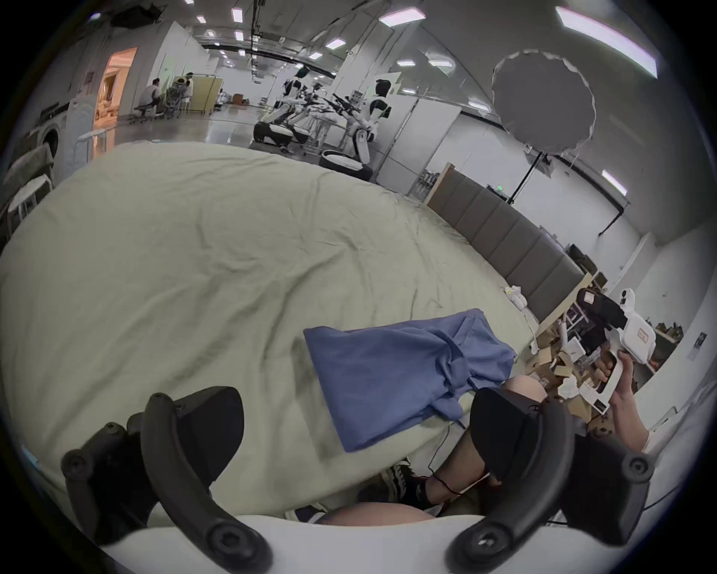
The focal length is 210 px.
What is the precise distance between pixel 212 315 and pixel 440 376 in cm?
28.8

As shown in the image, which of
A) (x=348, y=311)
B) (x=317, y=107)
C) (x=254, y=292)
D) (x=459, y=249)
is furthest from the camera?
(x=317, y=107)

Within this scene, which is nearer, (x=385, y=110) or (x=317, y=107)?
(x=385, y=110)

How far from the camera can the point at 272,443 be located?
0.470 feet

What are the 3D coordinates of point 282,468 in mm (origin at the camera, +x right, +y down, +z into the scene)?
(-65, 154, 130)

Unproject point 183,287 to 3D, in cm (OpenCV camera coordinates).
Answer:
(-21.4, 0.0, 20.2)

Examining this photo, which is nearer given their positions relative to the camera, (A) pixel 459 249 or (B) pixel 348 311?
(B) pixel 348 311

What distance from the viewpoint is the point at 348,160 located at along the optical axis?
2429mm

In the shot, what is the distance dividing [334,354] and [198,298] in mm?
175

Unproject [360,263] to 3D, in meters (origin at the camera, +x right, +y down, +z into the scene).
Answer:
(0.003, -0.049, 0.419)

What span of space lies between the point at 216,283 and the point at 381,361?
228mm

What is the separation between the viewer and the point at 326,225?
478mm

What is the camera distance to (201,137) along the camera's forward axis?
7.897ft

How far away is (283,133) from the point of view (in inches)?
113.42

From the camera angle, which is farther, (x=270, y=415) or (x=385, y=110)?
(x=385, y=110)

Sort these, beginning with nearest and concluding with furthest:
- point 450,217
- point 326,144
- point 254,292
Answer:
1. point 254,292
2. point 450,217
3. point 326,144

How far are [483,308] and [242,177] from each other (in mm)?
811

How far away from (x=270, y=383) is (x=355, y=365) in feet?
0.299

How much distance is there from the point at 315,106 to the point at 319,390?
212.30 inches

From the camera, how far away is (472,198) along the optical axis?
3.789ft

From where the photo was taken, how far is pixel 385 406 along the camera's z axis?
0.199 m

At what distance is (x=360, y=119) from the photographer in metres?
1.984

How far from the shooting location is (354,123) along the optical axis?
2.213 meters
